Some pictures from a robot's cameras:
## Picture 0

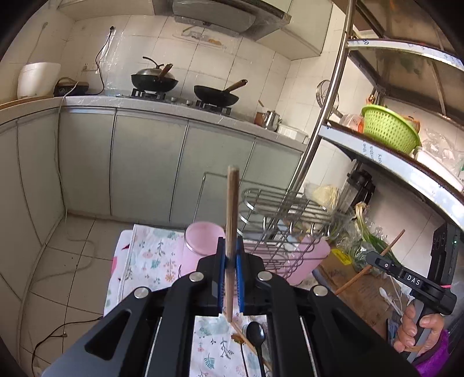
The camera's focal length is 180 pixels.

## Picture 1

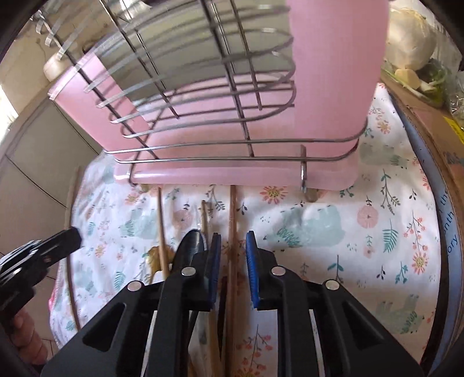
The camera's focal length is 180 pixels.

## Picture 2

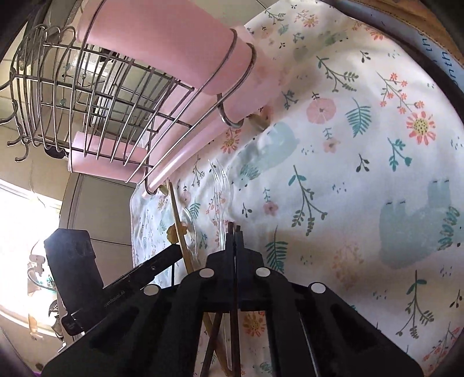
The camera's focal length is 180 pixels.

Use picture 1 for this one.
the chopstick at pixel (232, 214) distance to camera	0.153m
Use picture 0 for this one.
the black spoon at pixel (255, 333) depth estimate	0.258m
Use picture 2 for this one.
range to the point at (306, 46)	0.118m
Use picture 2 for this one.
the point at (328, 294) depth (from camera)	0.063m
